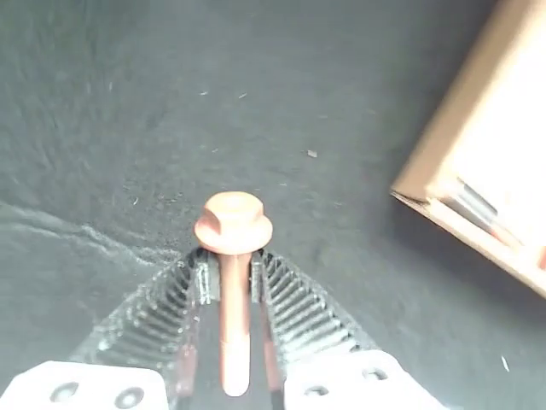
1. what depth is pixel (414, 41) at
0.180 meters.
2. How far back is pixel (197, 42) relative to pixel (126, 348), as seen by the camera?
0.086 meters.
3. From this vantage point, how far off is pixel (107, 184)?
0.176 meters.
4. Say whether pixel (226, 63) is located less than 0.079 meters from the camera that shot this.
No.
5. Guess how far pixel (20, 325) is from the lens.
0.183 meters.
6. What's the range from the camera to pixel (526, 183)?
0.193 meters.
